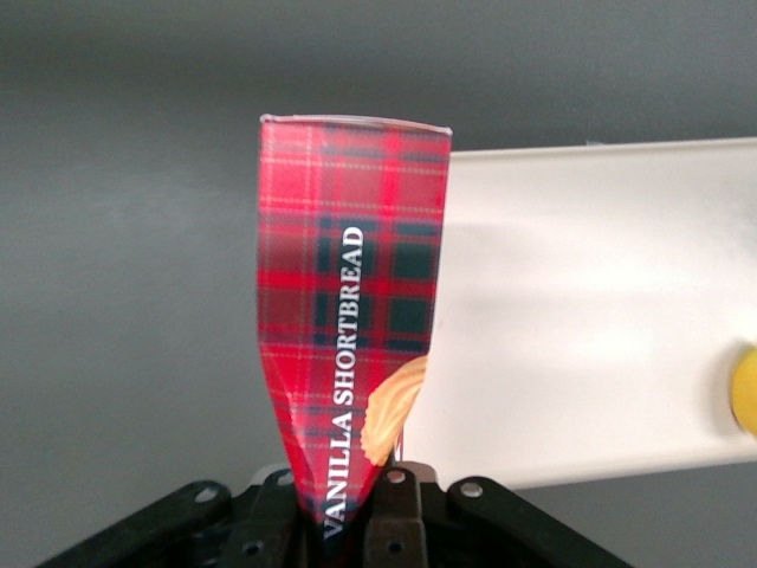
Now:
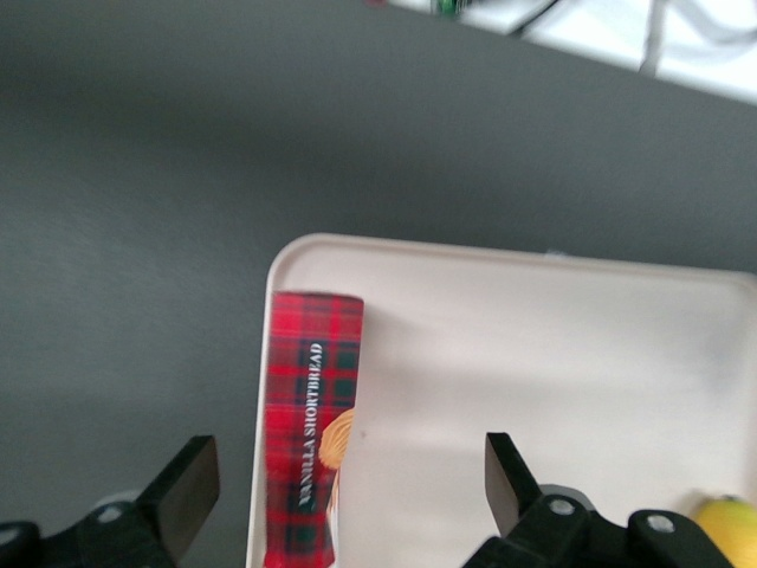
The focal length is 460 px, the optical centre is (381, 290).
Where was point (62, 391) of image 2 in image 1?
[194, 314]
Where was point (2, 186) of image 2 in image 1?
[115, 153]
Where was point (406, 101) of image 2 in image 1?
[441, 16]
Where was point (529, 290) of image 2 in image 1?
[573, 179]
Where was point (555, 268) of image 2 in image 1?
[595, 155]
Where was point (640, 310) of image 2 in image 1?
[679, 184]
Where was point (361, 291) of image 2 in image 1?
hidden
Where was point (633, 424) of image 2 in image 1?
[677, 288]
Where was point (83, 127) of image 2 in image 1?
[166, 90]
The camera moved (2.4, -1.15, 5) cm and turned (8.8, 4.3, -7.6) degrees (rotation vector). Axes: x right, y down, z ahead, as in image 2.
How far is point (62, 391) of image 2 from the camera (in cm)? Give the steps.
In image 1: (194, 314)
Lens distortion: small
Corrected for the turn = (194, 314) rotated by (-8.8, -4.3, 7.6) degrees = (143, 359)
Disparity in x = 143 - 62 = 81 px
Pixels from centre = 143 - 381 = -238 px
Depth = (focal length * move right - pixels from centre * move ahead) / disparity = (460 * 2.4 - (-238) * 5) / 81 = (1104 - (-1190)) / 81 = 2294 / 81 = 28.3 cm
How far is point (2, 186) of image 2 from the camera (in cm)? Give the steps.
In image 1: (115, 153)
Lens distortion: small
Corrected for the turn = (115, 153) rotated by (-8.8, -4.3, 7.6) degrees = (95, 187)
Disparity in x = 95 - 2 = 93 px
Pixels from centre = 95 - 381 = -286 px
Depth = (focal length * move right - pixels from centre * move ahead) / disparity = (460 * 2.4 - (-286) * 5) / 93 = (1104 - (-1430)) / 93 = 2534 / 93 = 27.2 cm
